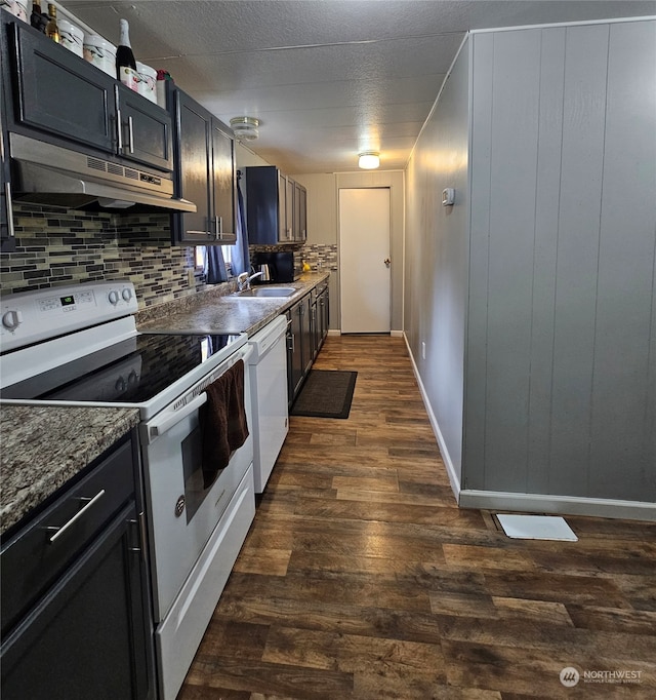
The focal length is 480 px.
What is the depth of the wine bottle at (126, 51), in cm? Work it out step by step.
Edge pixels: (122, 18), (130, 89)
True size ~ 27.4 cm
Size in pixels = sqrt((130 - 122)**2 + (89 - 18)**2) = 71 px
Distance from the camera = focal length * true size / size in pixels = 480 * 27.4 / 71 = 185.2 cm
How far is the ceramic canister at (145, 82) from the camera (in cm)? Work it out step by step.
Edge pixels: (137, 61), (155, 103)
True size ~ 18.5 cm
Size in pixels = sqrt((155 - 137)**2 + (103 - 61)**2) = 46 px
Distance from the camera = focal length * true size / size in pixels = 480 * 18.5 / 46 = 193.0 cm
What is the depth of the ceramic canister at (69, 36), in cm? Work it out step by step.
Edge pixels: (59, 21), (83, 57)
True size ~ 13.4 cm
Size in pixels = sqrt((83 - 59)**2 + (57 - 21)**2) = 43 px
Distance from the camera = focal length * true size / size in pixels = 480 * 13.4 / 43 = 149.6 cm
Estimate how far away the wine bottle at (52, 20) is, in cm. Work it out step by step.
Edge pixels: (50, 2), (54, 42)
True size ~ 11.9 cm
Size in pixels = sqrt((54 - 50)**2 + (42 - 2)**2) = 40 px
Distance from the camera = focal length * true size / size in pixels = 480 * 11.9 / 40 = 142.8 cm
